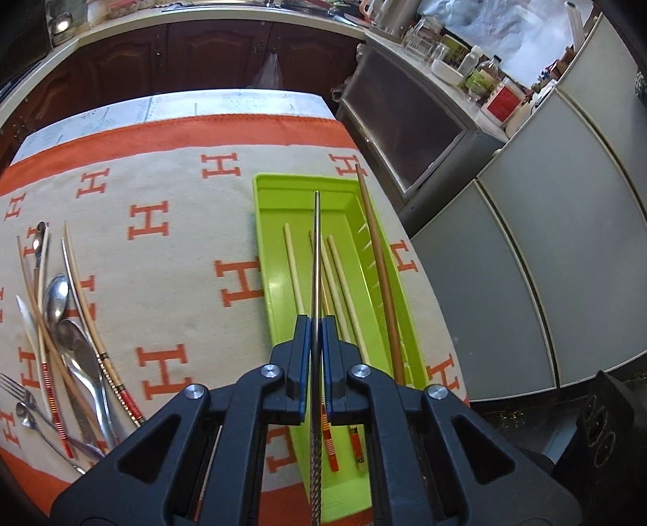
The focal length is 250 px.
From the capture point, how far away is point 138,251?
7.52 inches

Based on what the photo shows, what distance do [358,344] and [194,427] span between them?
0.596 ft

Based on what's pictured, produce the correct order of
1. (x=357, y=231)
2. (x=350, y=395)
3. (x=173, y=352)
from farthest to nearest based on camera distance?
1. (x=357, y=231)
2. (x=173, y=352)
3. (x=350, y=395)

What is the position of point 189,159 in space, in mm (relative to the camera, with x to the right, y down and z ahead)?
(-154, -114, 256)

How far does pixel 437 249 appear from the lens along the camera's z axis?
0.64 m

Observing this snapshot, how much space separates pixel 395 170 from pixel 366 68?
1.443 feet

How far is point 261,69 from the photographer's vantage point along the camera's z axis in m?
0.71

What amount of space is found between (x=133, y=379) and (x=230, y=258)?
0.14m

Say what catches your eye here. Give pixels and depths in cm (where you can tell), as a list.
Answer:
- thin metal chopstick [316, 259]
- brown chopstick [379, 259]
- lime-green tray [265, 259]
- orange-and-cream cloth [162, 283]: 18.7 cm

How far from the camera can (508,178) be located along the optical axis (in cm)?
41.0

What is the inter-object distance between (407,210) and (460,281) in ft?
0.89

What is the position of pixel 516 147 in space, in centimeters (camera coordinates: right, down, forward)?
(43.1, -23.1, 37.2)

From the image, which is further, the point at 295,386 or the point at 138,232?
the point at 138,232

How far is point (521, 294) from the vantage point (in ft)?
1.33

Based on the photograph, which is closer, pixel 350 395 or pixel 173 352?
pixel 350 395

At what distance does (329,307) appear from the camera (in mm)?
222

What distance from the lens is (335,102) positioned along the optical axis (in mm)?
954

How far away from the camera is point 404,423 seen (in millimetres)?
51
